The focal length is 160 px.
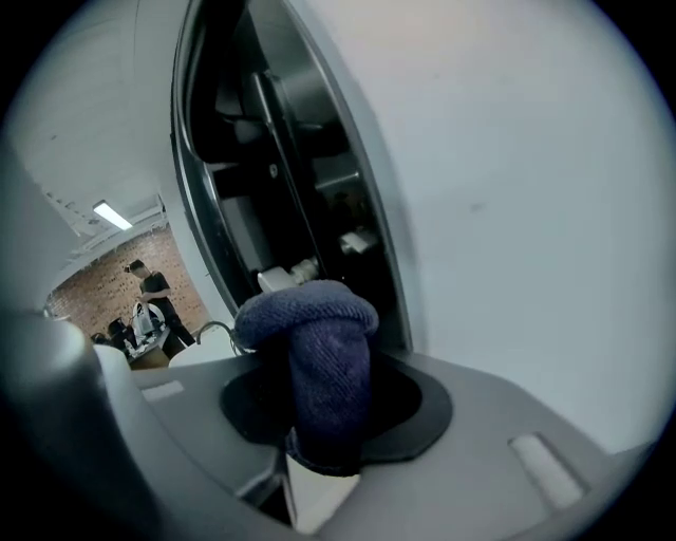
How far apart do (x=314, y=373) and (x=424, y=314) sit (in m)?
0.062

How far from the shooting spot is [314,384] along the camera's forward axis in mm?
64

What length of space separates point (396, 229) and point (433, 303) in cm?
4.1

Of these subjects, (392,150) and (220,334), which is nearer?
(392,150)

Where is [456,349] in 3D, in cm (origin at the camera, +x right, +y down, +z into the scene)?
(6.9, 4.8, 7.3)

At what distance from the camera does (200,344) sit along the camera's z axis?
115.8cm

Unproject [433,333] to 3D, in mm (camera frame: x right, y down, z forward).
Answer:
(54, 38, 78)

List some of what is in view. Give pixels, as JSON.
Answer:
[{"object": "cloth", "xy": [316, 349]}]

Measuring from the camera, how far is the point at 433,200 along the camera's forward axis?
5.4 centimetres

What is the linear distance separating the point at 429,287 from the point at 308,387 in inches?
2.95

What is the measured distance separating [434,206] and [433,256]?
0.021 metres

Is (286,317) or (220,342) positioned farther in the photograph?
(220,342)

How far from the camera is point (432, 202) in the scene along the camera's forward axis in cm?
5.5

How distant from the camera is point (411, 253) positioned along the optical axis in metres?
0.069

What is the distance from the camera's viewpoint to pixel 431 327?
0.077 m

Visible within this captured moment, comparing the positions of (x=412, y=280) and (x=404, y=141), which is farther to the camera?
(x=412, y=280)

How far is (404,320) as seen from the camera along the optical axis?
96mm

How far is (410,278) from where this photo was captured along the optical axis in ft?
0.242
